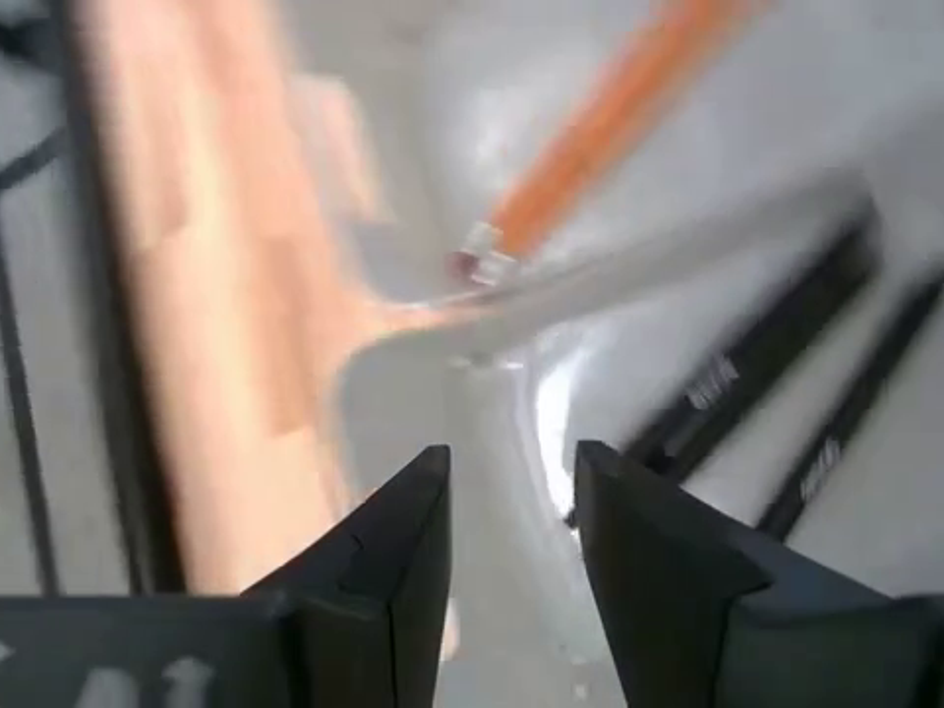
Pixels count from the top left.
[request] How far forward, along the gripper's axis, is the orange pencil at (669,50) from the tips of the jaws?
[reply] The orange pencil lies ahead of the gripper tips, along the gripper axis, by 14.8 centimeters.
[request] The orange pencil right of the gripper?
[reply] yes
[request] If the end effector should aim straight at the black pen at (923,295), what in-plane move is needed?
[reply] The planar move that aligns the end effector with the black pen at (923,295) is 13.2 centimeters to the right and 0.9 centimeters up.
[request] To aim the TCP right at the orange pencil, is that up or down in the image?
[reply] From the wrist cam's viewpoint, getting the tool on the orange pencil means going up.
